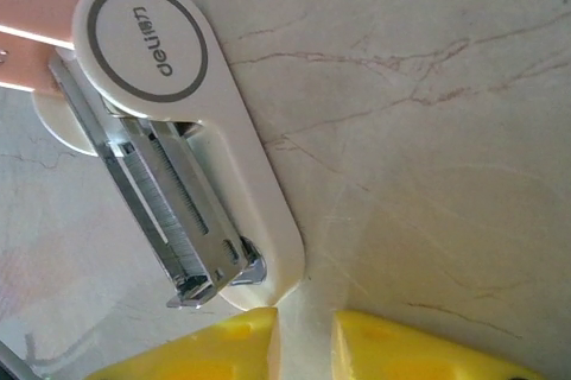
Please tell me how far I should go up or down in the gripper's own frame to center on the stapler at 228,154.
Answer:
Move the gripper 3.6 cm up.
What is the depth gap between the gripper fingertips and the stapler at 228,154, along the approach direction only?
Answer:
0.7 cm from the fingertips.
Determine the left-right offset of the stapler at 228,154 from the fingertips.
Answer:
1.4 cm to the left.
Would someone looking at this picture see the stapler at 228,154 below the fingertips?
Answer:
No.
